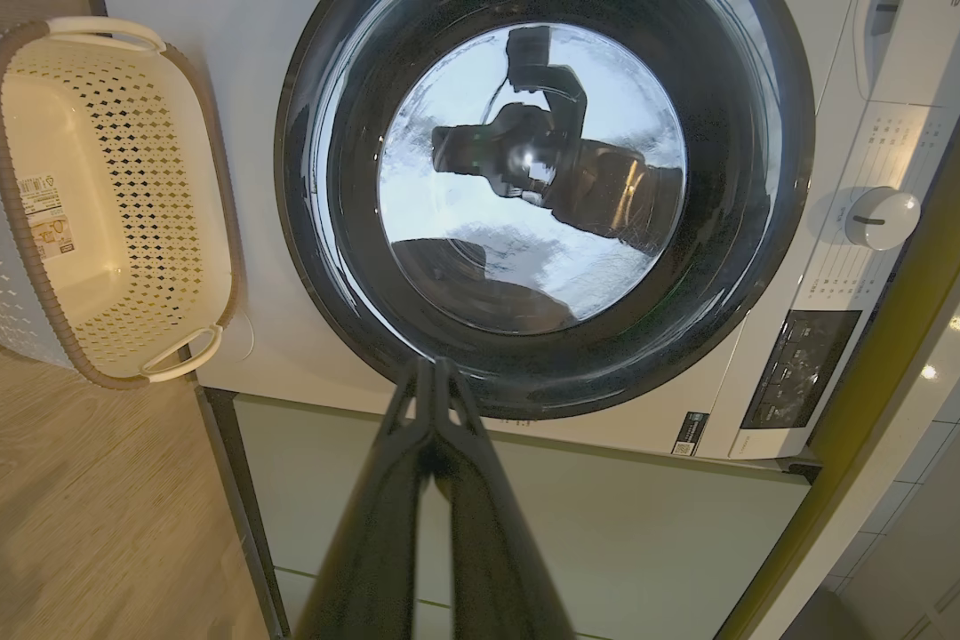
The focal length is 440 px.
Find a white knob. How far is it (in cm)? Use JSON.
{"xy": [883, 219], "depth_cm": 35.7}
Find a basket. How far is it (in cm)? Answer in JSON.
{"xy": [61, 132], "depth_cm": 43.7}
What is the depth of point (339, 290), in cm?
47.7
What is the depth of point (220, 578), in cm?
78.5
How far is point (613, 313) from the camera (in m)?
0.462
